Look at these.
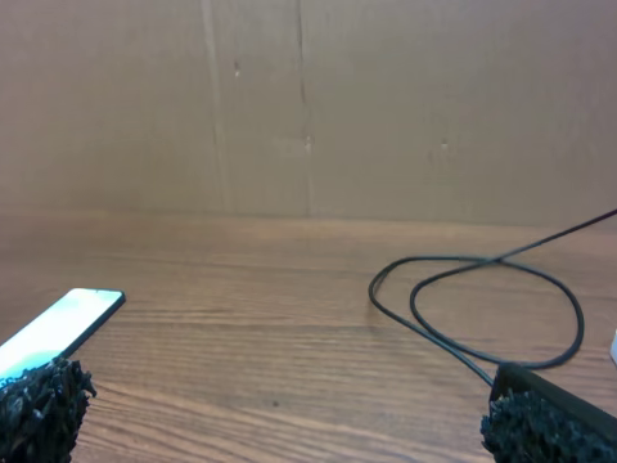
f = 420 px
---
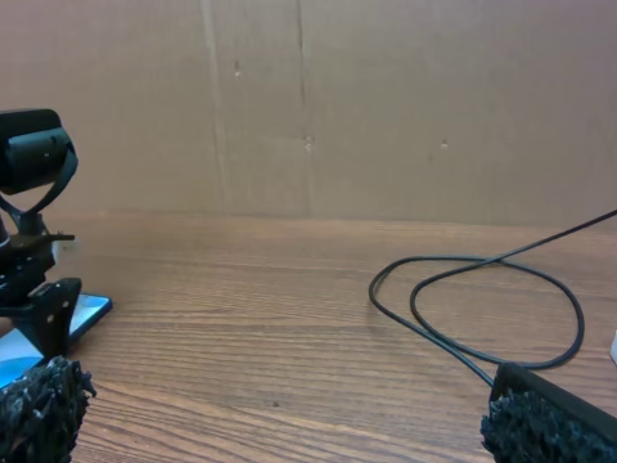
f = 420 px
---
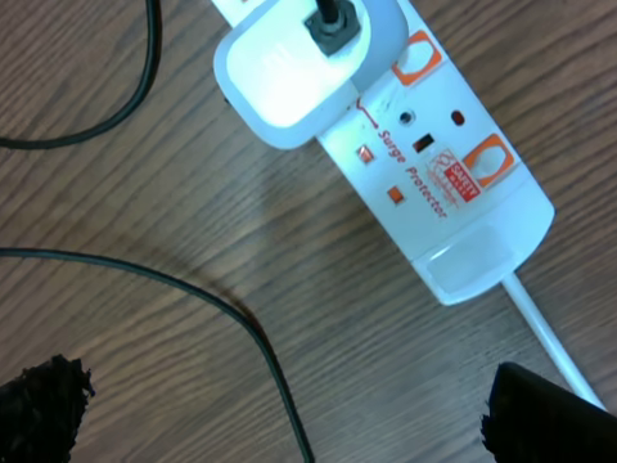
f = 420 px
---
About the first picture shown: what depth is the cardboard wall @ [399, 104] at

It's 567 mm away.

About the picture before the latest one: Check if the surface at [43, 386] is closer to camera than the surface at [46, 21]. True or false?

true

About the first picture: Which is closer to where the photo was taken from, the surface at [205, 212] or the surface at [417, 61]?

Should be the surface at [417, 61].

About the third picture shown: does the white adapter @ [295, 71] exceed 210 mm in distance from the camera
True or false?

false

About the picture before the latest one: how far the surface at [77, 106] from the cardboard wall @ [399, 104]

~534 mm

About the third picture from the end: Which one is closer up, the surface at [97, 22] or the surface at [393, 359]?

The surface at [393, 359], I think.

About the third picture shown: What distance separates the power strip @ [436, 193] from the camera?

Estimated at 187 mm.

